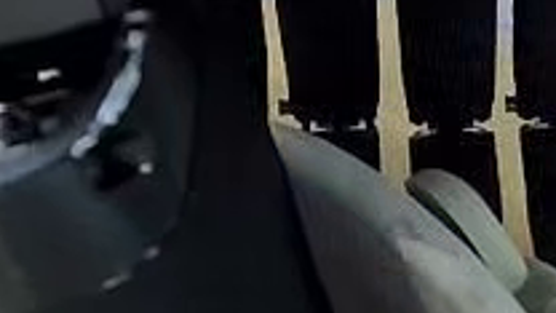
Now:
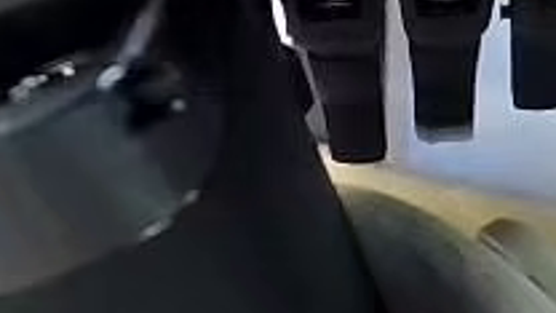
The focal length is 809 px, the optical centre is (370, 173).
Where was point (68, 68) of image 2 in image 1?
on the gripper
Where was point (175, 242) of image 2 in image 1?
on the gripper
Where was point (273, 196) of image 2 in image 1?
on the gripper
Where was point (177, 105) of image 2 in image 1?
on the gripper
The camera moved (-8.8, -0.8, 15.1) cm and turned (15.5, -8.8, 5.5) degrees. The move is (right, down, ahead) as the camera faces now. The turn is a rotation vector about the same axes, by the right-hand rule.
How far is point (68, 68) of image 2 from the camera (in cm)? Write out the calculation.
In image 1: it moves with the camera, so can't triangulate
Depth by eye ≈ 5.6 cm
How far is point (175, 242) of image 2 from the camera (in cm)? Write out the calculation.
In image 1: it moves with the camera, so can't triangulate
Depth by eye ≈ 6.1 cm
